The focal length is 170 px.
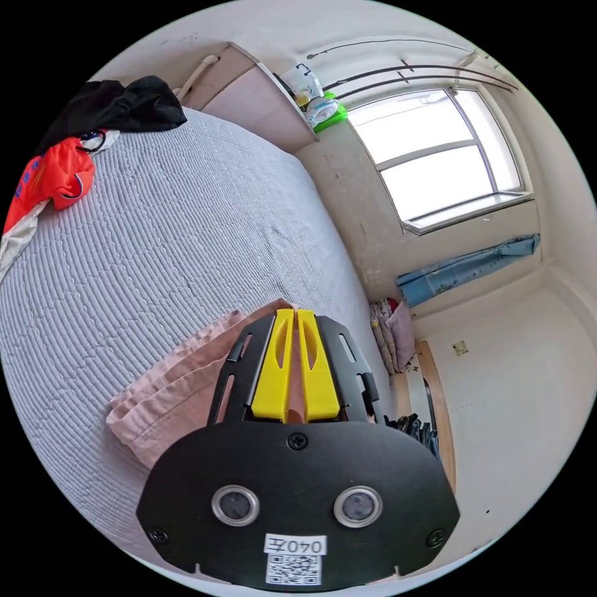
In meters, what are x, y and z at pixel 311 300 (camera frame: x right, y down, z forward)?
(0.034, -0.016, 0.592)

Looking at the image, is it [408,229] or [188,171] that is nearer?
[188,171]

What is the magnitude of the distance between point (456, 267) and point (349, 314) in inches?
54.72

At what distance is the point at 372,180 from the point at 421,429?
1.923 metres

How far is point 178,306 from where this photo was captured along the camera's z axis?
207 millimetres

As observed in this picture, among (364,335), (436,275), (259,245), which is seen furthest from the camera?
(436,275)

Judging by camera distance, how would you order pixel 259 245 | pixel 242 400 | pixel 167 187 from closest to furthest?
pixel 242 400 → pixel 167 187 → pixel 259 245

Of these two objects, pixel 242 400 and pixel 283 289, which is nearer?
pixel 242 400

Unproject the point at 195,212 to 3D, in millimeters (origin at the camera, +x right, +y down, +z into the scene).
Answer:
(-198, -172, 266)

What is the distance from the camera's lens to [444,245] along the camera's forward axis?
4.343ft

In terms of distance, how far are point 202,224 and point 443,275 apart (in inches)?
77.03

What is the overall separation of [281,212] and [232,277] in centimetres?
40.5

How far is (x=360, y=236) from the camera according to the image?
155.9 centimetres

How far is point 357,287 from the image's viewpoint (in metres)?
1.408

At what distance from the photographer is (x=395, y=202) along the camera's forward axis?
4.788 feet

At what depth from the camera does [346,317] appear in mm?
905

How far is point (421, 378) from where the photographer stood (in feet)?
4.731

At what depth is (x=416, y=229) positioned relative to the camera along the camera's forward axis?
1126 mm

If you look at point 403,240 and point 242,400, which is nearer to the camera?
point 242,400

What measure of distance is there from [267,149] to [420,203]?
5.186 feet

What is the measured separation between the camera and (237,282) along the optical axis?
32.4 cm

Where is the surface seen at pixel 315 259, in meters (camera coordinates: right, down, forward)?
(0.064, -0.203, 0.760)

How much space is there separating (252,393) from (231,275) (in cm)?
28.6
